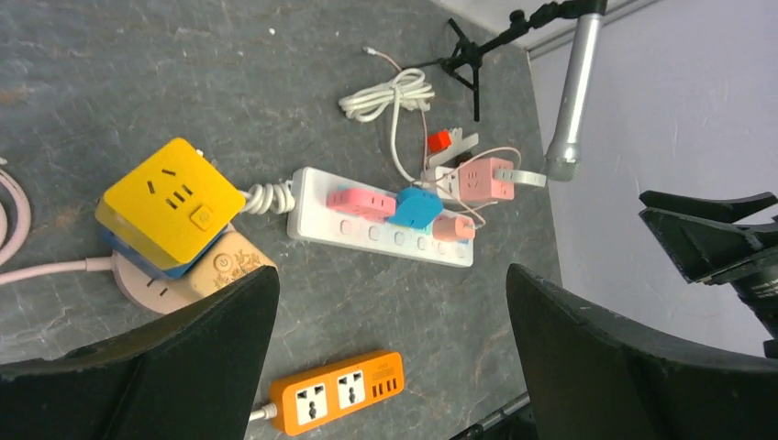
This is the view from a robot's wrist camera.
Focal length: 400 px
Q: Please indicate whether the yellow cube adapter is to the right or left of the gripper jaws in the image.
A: left
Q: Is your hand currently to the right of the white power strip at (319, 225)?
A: Yes.
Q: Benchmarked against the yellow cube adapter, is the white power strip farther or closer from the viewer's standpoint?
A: farther
